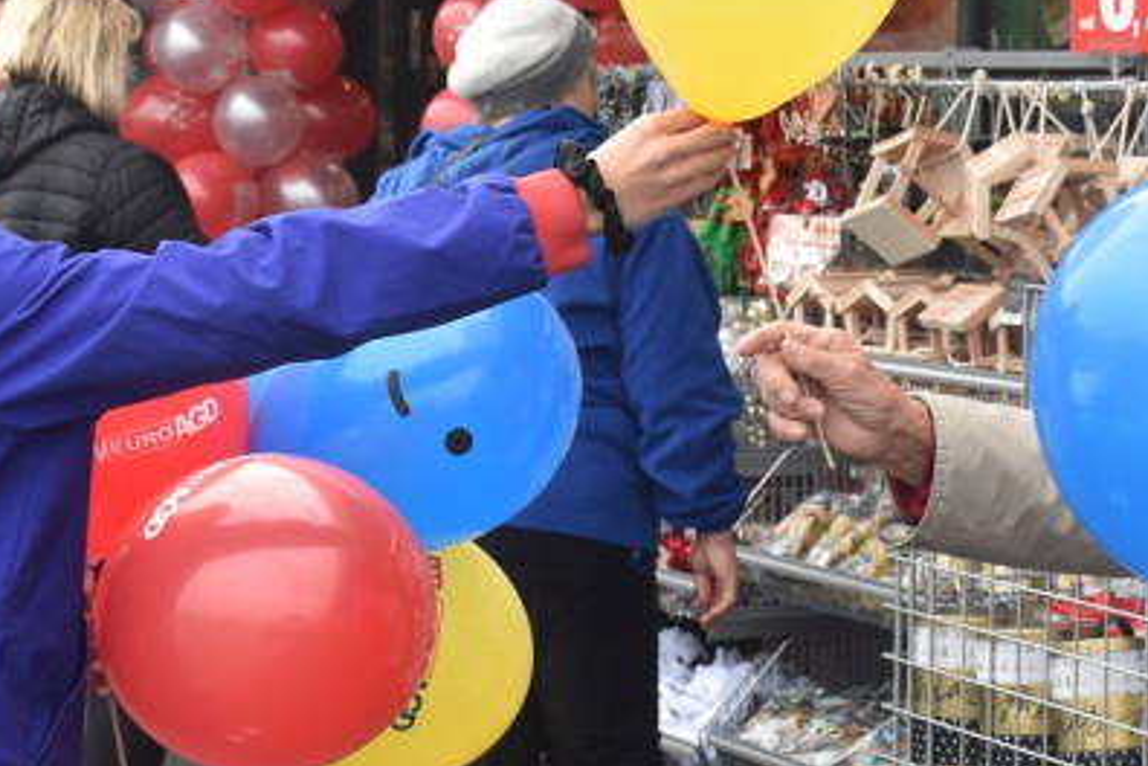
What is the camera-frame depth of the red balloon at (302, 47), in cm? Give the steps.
Edge pixels: (250, 46), (344, 46)
Real size across the view ≈ 33.3 cm
Size in the image = 344 - 250 = 94 px
Focal length ≈ 2750 px
Distance from the camera = focal length * real size / size in the image = 2750 * 33.3 / 94 = 974.2 cm
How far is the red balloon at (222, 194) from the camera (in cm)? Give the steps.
Edge pixels: (206, 150), (237, 228)
Real size across the view ≈ 29.9 cm
Size in the image = sqrt((237 - 206)^2 + (228 - 150)^2) = 84 px
Distance from the camera = focal length * real size / size in the image = 2750 * 29.9 / 84 = 978.9 cm
